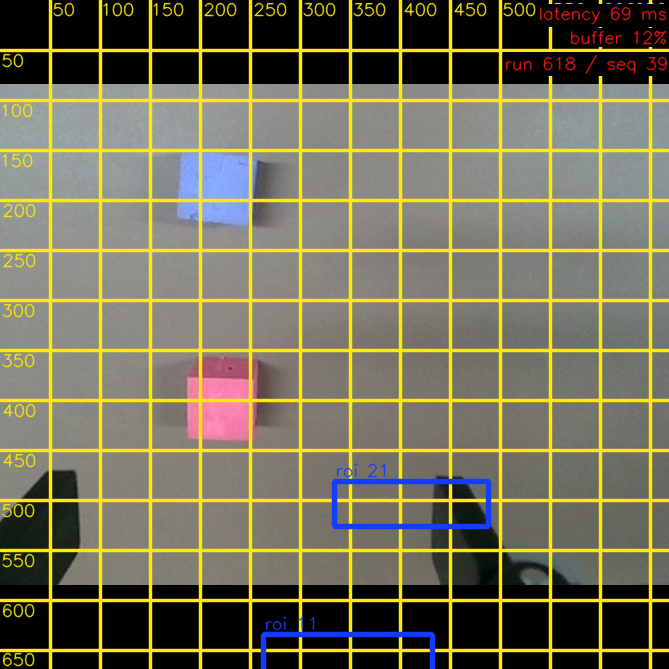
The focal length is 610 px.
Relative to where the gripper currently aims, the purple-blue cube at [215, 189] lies 5.7 cm to the left and 11.0 cm up.
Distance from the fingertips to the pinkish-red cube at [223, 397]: 38.3 cm.
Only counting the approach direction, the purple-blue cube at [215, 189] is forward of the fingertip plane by 35.5 cm.
